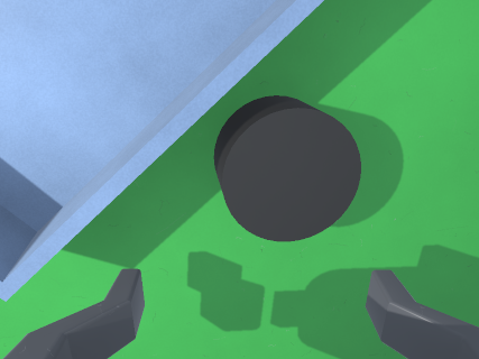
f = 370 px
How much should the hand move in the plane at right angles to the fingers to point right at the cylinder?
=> 1 centimetre right and 5 centimetres up.
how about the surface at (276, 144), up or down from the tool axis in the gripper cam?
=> Up.
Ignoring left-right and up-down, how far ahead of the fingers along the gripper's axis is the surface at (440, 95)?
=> Approx. 5 centimetres.
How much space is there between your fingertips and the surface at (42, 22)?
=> Approx. 13 centimetres.
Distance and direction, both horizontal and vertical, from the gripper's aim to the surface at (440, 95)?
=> 8 centimetres right and 7 centimetres up.
